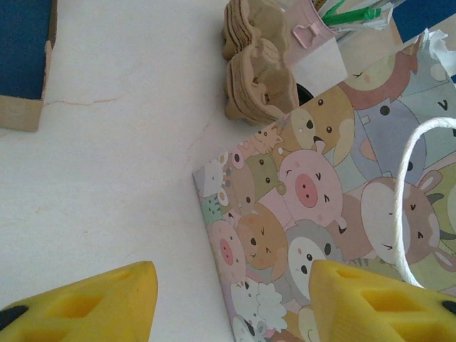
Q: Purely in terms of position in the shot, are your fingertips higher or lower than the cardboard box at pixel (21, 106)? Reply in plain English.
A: The fingertips are lower in the shot.
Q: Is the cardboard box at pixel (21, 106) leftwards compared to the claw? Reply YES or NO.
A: YES.
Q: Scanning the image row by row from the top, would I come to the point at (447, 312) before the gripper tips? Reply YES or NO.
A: NO.
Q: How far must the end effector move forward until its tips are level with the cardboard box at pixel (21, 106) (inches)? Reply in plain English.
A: That'd be 5.6 inches.
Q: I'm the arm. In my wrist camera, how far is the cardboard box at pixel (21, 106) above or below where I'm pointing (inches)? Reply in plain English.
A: 0.9 inches up relative to the gripper axis.
